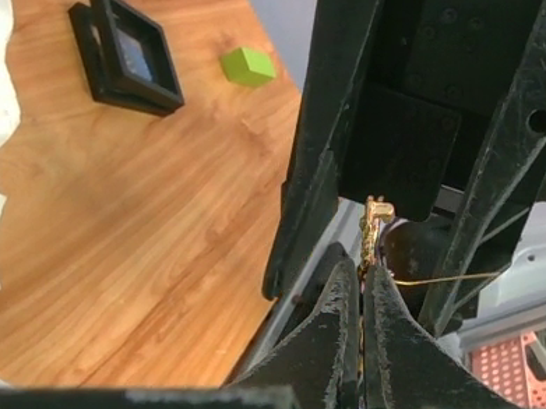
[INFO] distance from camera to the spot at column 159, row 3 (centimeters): 52
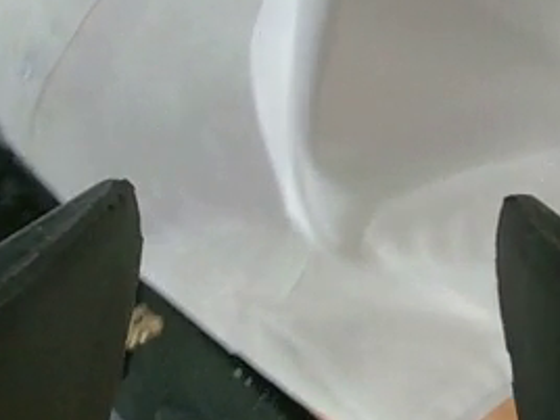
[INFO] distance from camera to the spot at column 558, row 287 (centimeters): 10
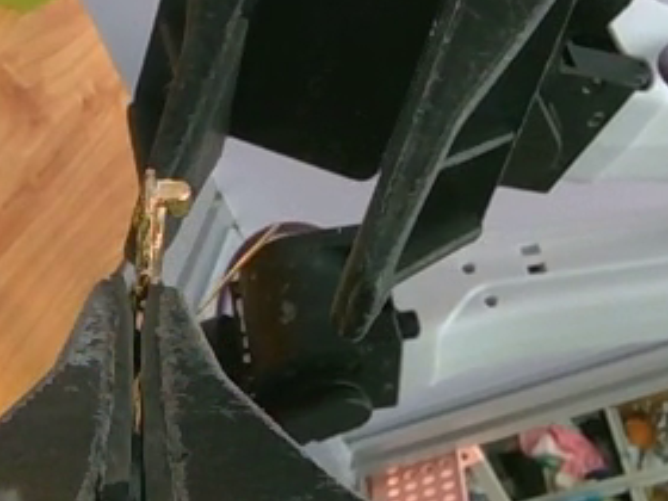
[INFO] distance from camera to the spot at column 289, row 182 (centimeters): 82
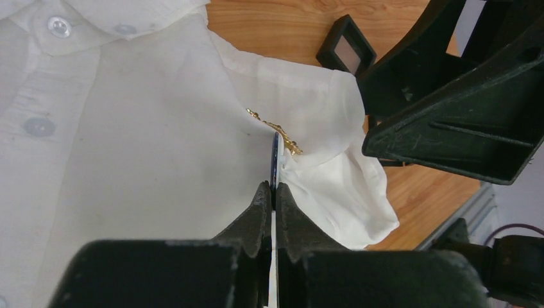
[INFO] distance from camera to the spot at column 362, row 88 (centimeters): 20
